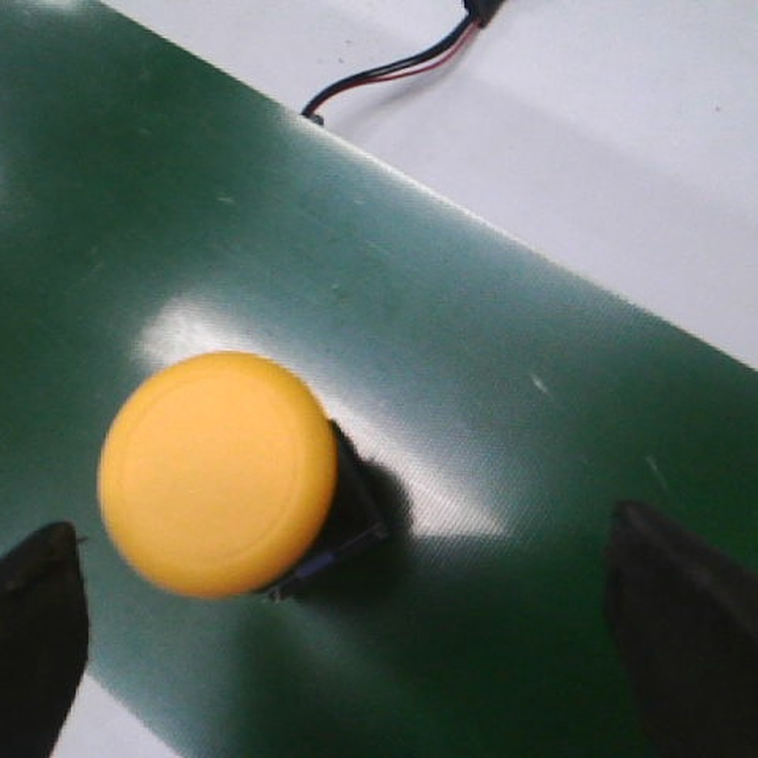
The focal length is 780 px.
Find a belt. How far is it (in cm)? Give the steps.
Pixel: (499, 460)
Opposite edges: (121, 702), (411, 185)
Apparent span = √((411 - 121)² + (702 - 185)²) = 593 px
Physical span ≈ 14.8 cm
Depth = focal length × physical span / apparent span = 780 × 14.8 / 593 = 19.5 cm
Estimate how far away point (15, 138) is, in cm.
23.2
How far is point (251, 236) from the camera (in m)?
0.212
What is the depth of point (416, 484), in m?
0.189
